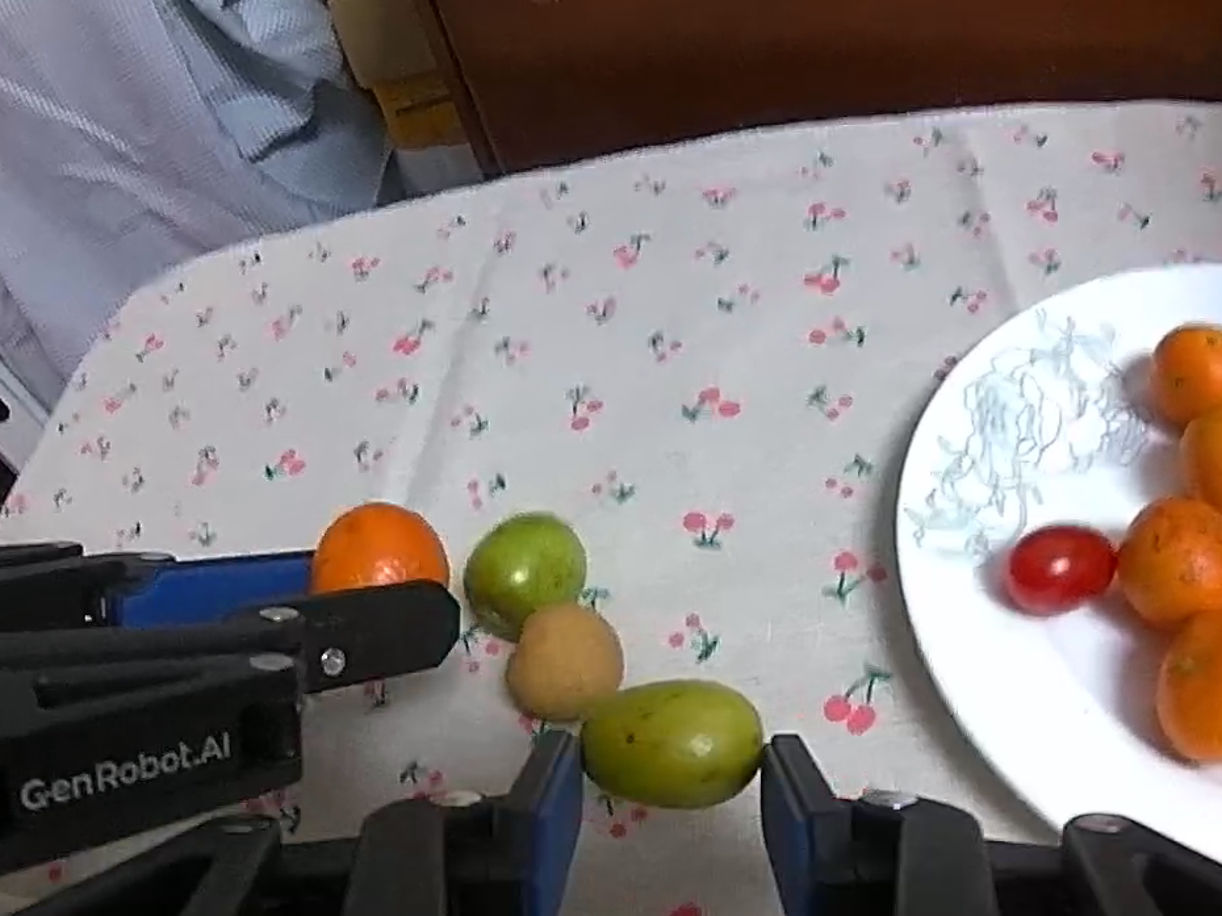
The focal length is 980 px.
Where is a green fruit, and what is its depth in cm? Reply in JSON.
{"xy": [668, 743], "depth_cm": 14.2}
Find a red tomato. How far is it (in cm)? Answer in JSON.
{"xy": [1062, 564], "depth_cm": 20.7}
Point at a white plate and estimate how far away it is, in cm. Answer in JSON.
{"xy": [1033, 434], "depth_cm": 25.0}
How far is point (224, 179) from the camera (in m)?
0.589
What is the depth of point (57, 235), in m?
0.597
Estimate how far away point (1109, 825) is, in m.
0.085
